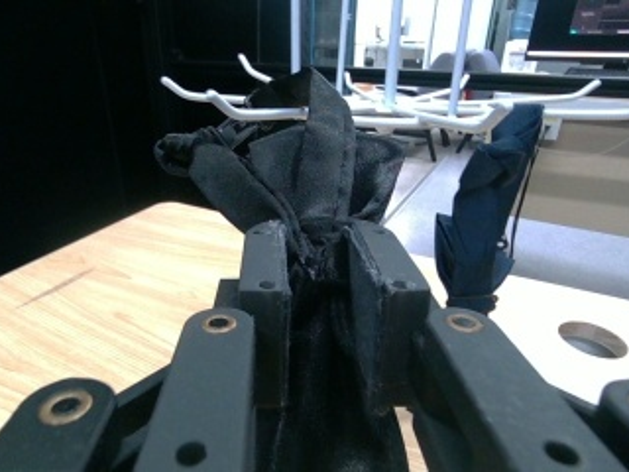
How far is the spot at pixel x=356, y=413 from where the picture was taken? A rough figure will do. -> About 4 inches
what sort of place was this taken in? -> indoors, office or lab
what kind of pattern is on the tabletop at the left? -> It has a light wood grain pattern.
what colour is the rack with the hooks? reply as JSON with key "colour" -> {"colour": "white"}
How much farther away does the spot at pixel x=134, y=148 sit than the spot at pixel x=376, y=311? A rough figure will do. -> About 50 inches
